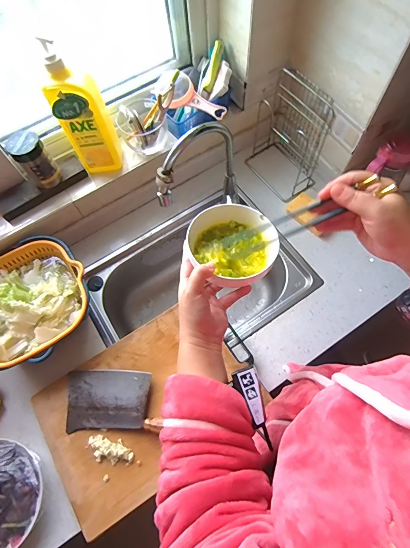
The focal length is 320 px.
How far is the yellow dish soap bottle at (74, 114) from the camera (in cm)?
63.0
